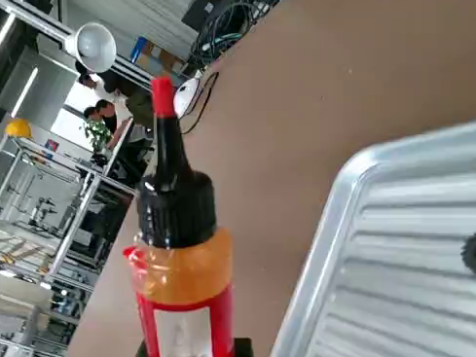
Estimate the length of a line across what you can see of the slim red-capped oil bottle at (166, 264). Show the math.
Physical size ≈ 2.9 cm
Opposite edges: (132, 266), (231, 262)
Size in the image = sqrt((231 - 132)^2 + (266 - 262)^2) = 99 px
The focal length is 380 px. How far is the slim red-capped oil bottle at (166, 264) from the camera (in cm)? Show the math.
Depth = focal length * physical size / size in the image = 380 * 2.9 / 99 = 11.1 cm
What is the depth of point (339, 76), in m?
0.39
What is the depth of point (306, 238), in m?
0.32
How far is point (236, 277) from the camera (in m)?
0.40
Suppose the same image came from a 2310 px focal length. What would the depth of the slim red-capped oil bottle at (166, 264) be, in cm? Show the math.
Depth = focal length * physical size / size in the image = 2310 * 2.9 / 99 = 67.7 cm
